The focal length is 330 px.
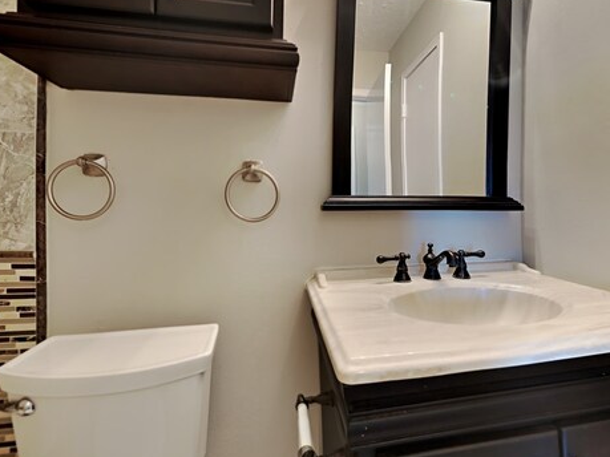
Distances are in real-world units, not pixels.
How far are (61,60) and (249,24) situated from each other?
40cm

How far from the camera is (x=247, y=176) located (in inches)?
37.1

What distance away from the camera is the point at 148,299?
941 millimetres

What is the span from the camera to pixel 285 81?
0.79m

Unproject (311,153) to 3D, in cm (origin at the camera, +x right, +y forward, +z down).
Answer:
(2, 97, -23)

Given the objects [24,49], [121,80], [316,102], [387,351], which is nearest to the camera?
[387,351]

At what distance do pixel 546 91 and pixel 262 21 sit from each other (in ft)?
2.99

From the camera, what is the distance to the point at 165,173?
0.92 metres

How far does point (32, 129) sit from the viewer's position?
87 centimetres

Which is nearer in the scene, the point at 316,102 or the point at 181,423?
the point at 181,423

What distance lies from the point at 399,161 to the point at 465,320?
502mm

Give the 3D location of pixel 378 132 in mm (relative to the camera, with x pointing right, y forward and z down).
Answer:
(231, 991, -305)

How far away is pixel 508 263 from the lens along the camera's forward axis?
1.09m

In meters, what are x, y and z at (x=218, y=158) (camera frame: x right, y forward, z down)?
(-0.24, 0.94, -0.20)

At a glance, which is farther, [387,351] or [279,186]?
[279,186]

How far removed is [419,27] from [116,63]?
871mm

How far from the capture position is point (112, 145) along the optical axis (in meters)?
0.89

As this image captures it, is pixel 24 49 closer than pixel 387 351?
No

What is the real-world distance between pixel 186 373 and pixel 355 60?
0.93 metres

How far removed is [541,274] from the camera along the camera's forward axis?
1.04 m

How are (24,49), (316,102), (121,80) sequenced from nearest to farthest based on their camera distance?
(24,49) < (121,80) < (316,102)

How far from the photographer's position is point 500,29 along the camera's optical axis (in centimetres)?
101

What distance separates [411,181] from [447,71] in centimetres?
39
